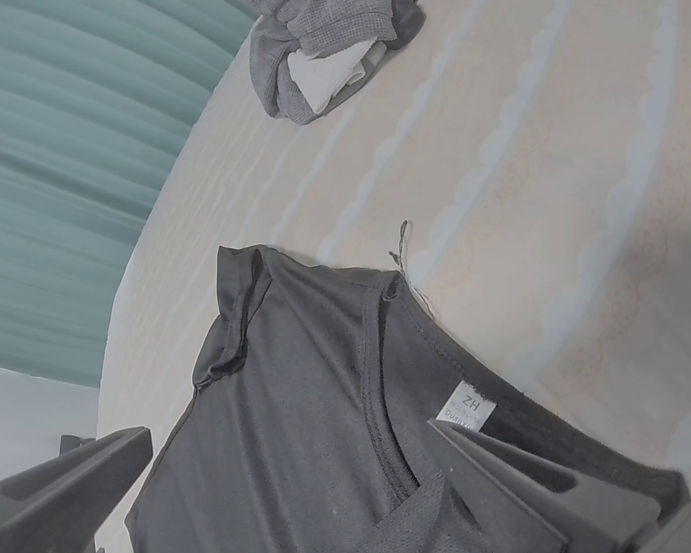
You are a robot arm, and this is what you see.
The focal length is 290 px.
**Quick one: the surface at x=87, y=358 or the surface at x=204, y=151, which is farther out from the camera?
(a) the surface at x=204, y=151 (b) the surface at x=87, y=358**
b

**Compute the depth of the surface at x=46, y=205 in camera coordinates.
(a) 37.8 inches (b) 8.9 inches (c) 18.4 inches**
a

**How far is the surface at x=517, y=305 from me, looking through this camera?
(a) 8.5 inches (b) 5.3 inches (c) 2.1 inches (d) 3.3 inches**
b

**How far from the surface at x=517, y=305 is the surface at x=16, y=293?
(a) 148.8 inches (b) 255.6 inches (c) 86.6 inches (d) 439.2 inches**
c

